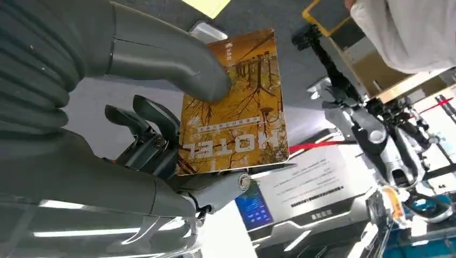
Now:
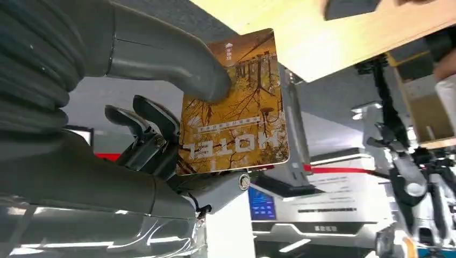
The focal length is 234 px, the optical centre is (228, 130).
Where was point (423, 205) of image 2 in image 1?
[389, 149]
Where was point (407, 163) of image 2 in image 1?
[363, 114]
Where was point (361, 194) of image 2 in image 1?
[342, 171]
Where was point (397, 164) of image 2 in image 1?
[355, 117]
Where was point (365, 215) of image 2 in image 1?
[352, 190]
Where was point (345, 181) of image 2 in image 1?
[326, 164]
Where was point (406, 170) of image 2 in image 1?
[364, 121]
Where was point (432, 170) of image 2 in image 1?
[394, 126]
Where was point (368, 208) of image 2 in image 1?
[353, 182]
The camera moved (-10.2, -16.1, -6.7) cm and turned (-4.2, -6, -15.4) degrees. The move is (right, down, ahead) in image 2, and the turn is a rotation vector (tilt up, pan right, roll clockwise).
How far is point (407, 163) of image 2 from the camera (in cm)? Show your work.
Same point in image 1: (363, 114)
Lens distortion: small
With the camera's turn undone = (363, 114) rotated by (4.2, 6, 15.4) degrees = (400, 138)
Disparity in y = 138 − 163 = -25 px
Pixels from centre = 138 − 130 = 8 px
Depth = (focal length × move down − pixels from centre × move ahead) / disparity = (234 × (-16.1) − 8 × (-6.7)) / (-25) = (-3767.4 − (-53.6)) / (-25) = -3713.8 / (-25) = 148.6 cm
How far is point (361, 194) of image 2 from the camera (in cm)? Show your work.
Same point in image 1: (342, 171)
Lens distortion: small
With the camera's turn undone = (342, 171) rotated by (4.2, 6, 15.4) degrees = (358, 189)
Disparity in y = 189 − 194 = -5 px, too small to triangulate
Depth ≈ 652.9 cm
